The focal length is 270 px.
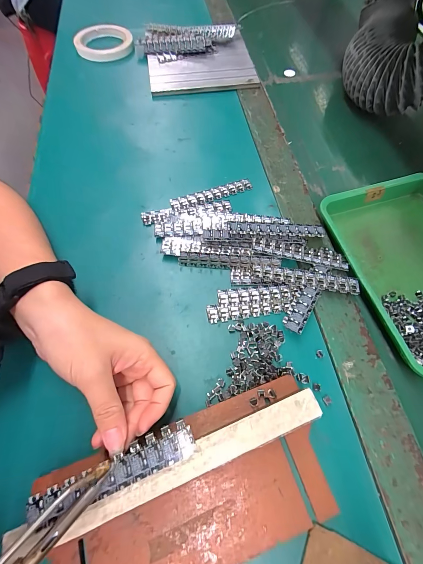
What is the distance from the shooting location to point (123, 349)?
211mm

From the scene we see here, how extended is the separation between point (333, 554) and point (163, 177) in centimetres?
39.9

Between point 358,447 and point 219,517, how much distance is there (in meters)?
0.124

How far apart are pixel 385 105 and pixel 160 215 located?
0.366 metres

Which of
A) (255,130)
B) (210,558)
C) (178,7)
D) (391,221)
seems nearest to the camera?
(210,558)

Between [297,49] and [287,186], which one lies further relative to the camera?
[297,49]

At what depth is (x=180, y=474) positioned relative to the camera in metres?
0.190

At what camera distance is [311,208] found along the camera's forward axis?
327 mm

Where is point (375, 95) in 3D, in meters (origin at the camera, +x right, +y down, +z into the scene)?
(0.237, -0.270, 0.360)

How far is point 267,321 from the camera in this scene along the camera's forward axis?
0.886 ft

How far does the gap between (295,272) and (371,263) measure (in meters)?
0.100

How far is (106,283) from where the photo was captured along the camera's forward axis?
0.290m

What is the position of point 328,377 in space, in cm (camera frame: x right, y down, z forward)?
(10.8, 8.7, 24.7)

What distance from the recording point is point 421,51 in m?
0.316

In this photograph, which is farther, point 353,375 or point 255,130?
point 255,130

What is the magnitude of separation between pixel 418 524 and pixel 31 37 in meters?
1.648

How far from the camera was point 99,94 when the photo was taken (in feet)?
1.384

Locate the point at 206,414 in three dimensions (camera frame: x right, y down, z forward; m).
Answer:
(-0.003, 0.111, 0.233)

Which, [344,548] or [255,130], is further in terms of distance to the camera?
[255,130]

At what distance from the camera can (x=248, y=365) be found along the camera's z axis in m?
0.251

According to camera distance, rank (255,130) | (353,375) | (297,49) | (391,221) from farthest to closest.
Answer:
(297,49) → (255,130) → (391,221) → (353,375)

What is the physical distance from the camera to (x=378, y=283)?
11.39 inches

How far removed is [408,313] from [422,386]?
6.9 cm
